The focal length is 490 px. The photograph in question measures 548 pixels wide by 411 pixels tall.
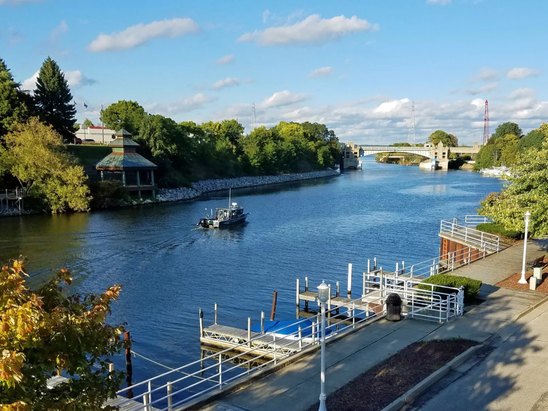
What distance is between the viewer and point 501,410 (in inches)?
505

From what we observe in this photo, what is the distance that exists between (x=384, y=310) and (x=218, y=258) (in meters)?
23.8

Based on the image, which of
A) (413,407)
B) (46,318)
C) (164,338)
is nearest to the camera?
(46,318)

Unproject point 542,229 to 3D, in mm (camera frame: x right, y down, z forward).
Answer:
(14924, 1334, 27641)

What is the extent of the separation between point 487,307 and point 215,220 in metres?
40.3

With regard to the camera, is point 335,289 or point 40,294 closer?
point 40,294

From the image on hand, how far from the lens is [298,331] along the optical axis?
21.8 metres

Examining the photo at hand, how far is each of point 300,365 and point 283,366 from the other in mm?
583

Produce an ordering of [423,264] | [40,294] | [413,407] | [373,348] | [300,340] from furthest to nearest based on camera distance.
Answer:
[423,264]
[300,340]
[373,348]
[413,407]
[40,294]

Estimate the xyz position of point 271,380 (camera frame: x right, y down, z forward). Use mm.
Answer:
(-71, 5262, 14822)

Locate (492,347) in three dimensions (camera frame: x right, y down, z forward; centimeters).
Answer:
(759, 495, 1728)

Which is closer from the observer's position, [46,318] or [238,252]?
[46,318]

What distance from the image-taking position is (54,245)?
46.1 metres

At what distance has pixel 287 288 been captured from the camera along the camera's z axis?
112 feet

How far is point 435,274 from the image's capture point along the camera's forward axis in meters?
30.1

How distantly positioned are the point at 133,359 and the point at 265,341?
625 cm

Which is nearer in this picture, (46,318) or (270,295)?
(46,318)

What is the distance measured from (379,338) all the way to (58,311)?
13658mm

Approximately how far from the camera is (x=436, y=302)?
21793mm

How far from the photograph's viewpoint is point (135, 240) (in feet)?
162

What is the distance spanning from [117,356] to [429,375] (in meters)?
15.2

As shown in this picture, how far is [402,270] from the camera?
107ft

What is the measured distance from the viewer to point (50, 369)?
23.2ft
